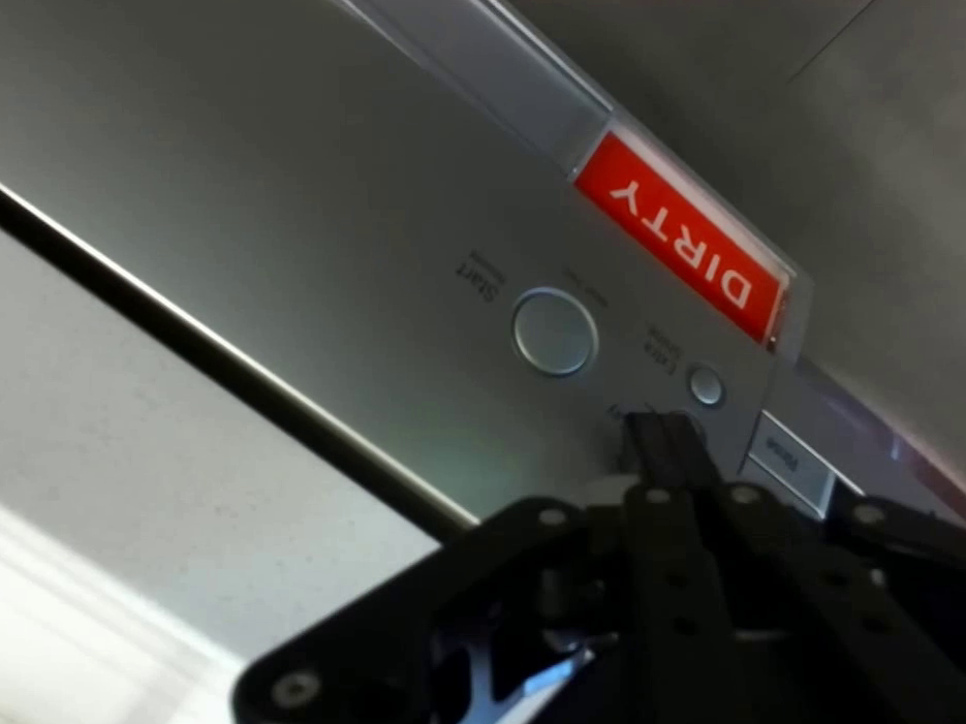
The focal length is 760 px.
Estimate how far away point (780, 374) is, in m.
0.212
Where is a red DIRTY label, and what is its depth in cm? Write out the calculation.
Location: (619, 180)
Endpoints: (591, 156), (772, 316)
Apparent span = √((772 - 591)² + (316 - 156)²) = 242 px
Real span ≈ 7.5 cm
Distance from the camera = focal length · real span / apparent span = 760 · 7.5 / 242 = 23.6 cm
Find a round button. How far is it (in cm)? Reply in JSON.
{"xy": [550, 322], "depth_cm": 18.0}
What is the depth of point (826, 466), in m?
0.206
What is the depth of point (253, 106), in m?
0.167
